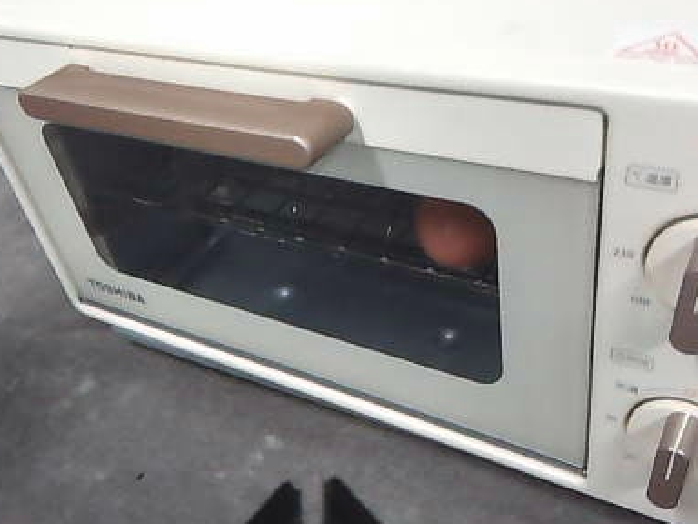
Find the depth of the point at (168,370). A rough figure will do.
Close to 45 centimeters.
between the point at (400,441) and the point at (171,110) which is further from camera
The more distant is the point at (400,441).
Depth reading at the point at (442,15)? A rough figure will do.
I'd estimate 27 centimeters.
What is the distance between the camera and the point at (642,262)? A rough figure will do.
About 25 centimeters.
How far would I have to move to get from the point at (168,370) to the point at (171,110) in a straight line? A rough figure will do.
About 21 centimeters.
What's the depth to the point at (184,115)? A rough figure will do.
28 centimeters from the camera.
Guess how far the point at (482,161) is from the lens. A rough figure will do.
That's 26 centimeters.
